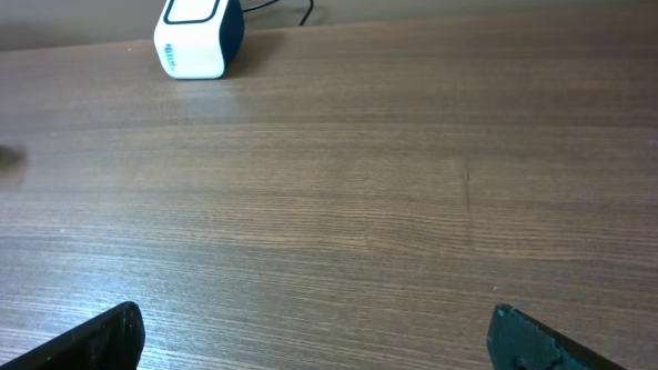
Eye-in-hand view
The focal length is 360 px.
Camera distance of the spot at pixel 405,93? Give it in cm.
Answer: Around 39.2 cm
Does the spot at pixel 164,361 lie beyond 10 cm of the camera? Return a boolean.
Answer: True
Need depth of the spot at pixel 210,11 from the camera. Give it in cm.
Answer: Around 43.5 cm
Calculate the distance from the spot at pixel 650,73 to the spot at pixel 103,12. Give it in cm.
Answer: Around 73.6 cm
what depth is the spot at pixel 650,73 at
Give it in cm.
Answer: Around 37.0 cm
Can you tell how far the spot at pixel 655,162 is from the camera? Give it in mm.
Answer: Around 292 mm
